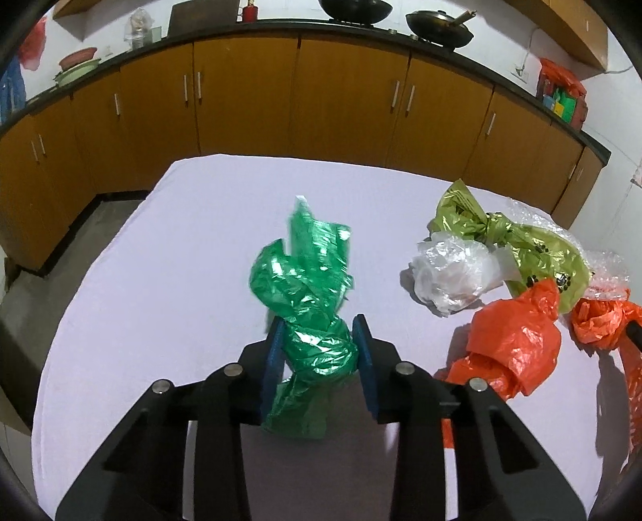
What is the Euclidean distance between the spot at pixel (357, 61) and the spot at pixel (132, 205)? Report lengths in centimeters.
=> 129.7 cm.
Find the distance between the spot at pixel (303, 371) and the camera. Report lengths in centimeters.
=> 9.8 cm.
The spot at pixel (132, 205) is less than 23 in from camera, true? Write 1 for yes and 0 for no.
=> 0
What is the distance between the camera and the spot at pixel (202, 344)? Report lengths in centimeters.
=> 12.8 cm.
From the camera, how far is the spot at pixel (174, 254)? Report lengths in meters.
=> 0.171 m.
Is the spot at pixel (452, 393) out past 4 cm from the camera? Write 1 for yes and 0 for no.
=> 1
